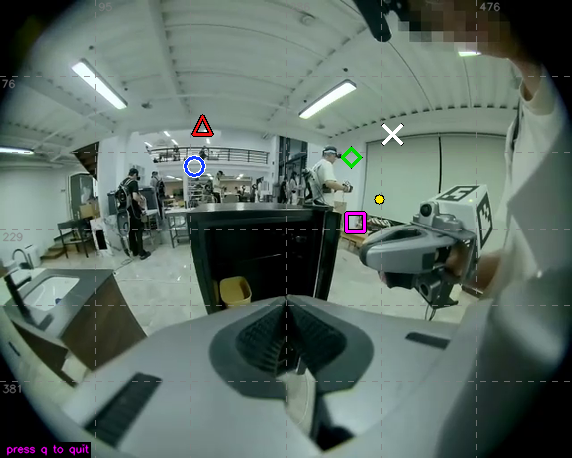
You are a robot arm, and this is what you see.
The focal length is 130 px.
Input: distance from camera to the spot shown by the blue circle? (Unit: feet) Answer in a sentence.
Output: The spot shown by the blue circle lies at roughly 16.2 ft from the camera.
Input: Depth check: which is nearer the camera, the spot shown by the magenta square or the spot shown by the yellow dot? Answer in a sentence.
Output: Of the spot shown by the magenta square and the spot shown by the yellow dot, the one in front from the camera's view is the spot shown by the yellow dot.
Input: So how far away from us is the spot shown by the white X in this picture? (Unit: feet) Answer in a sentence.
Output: The spot shown by the white X sits 6.7 ft from the camera.
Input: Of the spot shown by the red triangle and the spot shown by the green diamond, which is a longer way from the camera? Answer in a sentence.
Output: Between the spot shown by the red triangle and the spot shown by the green diamond, the more distant from the lens is the spot shown by the green diamond.
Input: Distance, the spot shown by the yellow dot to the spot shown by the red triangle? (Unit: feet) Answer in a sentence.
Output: The spot shown by the yellow dot and the spot shown by the red triangle sit about 14.7 ft from each other.
